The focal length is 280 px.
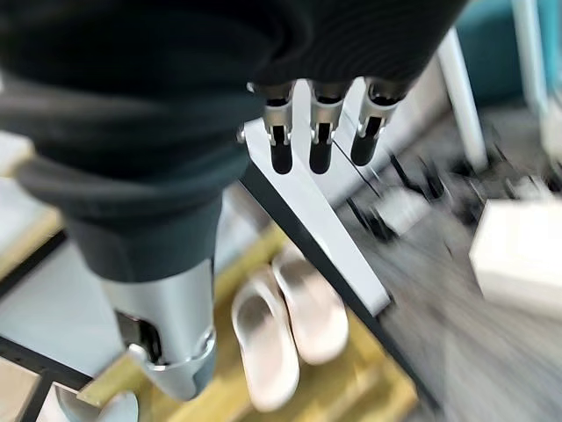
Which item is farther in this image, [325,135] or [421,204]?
[421,204]

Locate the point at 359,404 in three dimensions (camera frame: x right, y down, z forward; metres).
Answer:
(0.200, 0.395, 0.602)

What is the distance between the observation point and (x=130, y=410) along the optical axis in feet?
1.650

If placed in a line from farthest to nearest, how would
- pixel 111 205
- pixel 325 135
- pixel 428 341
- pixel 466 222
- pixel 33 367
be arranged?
pixel 466 222
pixel 428 341
pixel 33 367
pixel 325 135
pixel 111 205

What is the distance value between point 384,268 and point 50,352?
3.036 feet

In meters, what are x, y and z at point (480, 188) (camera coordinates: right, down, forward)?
(0.721, -0.121, 0.932)

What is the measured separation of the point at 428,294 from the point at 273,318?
1.907 ft

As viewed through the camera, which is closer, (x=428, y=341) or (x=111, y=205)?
(x=111, y=205)

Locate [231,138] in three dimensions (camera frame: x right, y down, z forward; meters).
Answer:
(-0.008, -0.019, 0.060)

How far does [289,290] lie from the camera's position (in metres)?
0.468

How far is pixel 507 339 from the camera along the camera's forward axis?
626 mm

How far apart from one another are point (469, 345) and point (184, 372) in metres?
0.816

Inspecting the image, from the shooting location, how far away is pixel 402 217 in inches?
40.35

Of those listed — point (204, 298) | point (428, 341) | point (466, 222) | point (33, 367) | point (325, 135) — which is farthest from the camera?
point (466, 222)

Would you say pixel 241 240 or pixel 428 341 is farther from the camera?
pixel 428 341

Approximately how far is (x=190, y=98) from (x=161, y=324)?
0.167 ft

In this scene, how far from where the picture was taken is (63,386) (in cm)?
52.6

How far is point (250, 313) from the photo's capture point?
473 millimetres

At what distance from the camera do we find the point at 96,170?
0.166ft

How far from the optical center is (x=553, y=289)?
0.543m

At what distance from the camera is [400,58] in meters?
0.062

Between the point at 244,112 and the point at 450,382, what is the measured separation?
80.9 cm

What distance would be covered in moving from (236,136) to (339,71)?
2.9 centimetres
